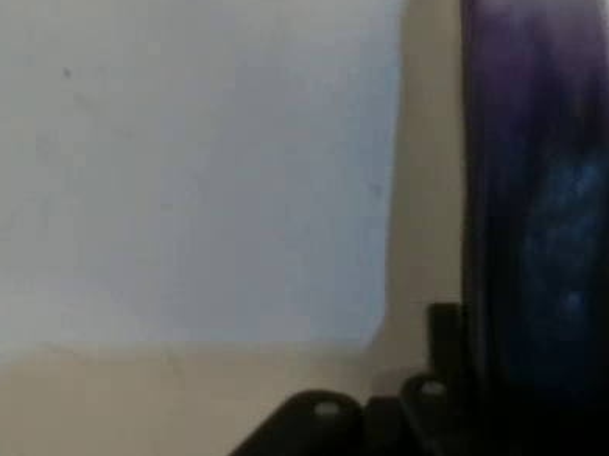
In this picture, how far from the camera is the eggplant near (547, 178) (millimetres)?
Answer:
Seen from the camera, the eggplant near (547, 178) lies at a depth of 145mm.
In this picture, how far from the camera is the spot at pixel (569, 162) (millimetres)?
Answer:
Seen from the camera, the spot at pixel (569, 162) lies at a depth of 144mm.
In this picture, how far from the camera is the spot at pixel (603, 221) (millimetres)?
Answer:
Seen from the camera, the spot at pixel (603, 221) lies at a depth of 143mm.
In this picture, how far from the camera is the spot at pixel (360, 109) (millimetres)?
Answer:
Seen from the camera, the spot at pixel (360, 109) lies at a depth of 234mm.
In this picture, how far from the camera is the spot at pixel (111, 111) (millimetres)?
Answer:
Seen from the camera, the spot at pixel (111, 111) lies at a depth of 236mm.
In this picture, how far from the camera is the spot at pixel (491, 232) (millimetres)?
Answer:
Seen from the camera, the spot at pixel (491, 232) lies at a depth of 148mm.
